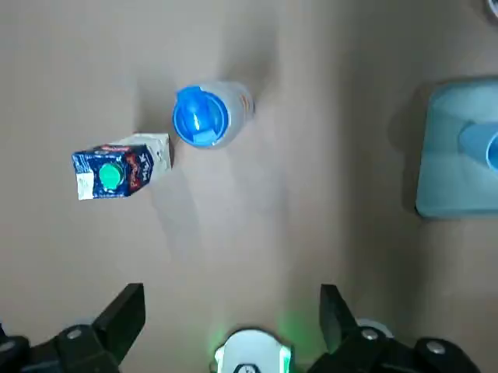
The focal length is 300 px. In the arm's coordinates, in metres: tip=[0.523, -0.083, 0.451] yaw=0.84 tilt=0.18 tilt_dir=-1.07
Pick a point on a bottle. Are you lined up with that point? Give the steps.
Bottle: pixel (212, 112)
Where the gripper would land: (264, 147)
Gap right in the image ≈ -0.049 m
Gap up in the image ≈ 0.079 m
Image right, in the arm's axes = (cos(yaw), sin(yaw)) = (cos(0.84), sin(0.84)) = (0.667, 0.745)
Image up, in the arm's axes = (-sin(yaw), cos(yaw)) = (-0.745, 0.667)
Move = gap right × image right + gap up × image up = -0.049 × (0.667, 0.745) + 0.079 × (-0.745, 0.667) = (-0.092, 0.016) m
New position = tip + move = (0.523, -0.083) + (-0.092, 0.016) = (0.431, -0.067) m
Length of the move = √((-0.092)² + 0.016²) = 0.093 m
Lined up (within 0.02 m)? 0.093 ≥ 0.02, so no
